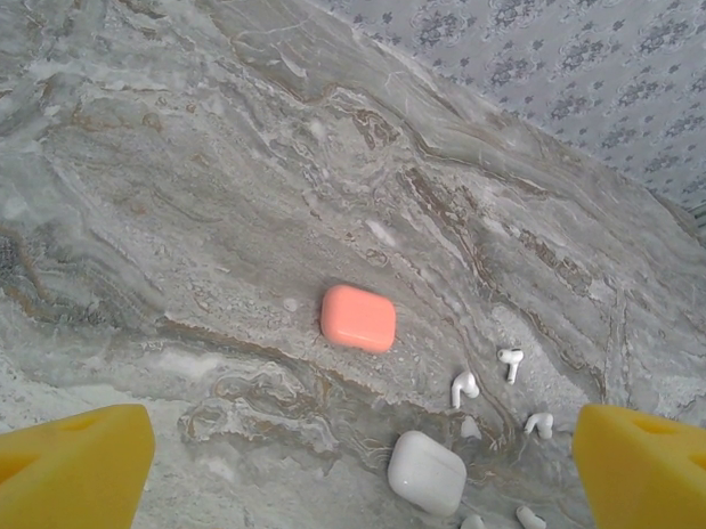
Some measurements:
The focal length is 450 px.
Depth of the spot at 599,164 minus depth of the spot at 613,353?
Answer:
About 6.8 inches.
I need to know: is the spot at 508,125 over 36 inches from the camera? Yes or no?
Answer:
No.
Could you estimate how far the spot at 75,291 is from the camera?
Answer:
About 10.2 inches.
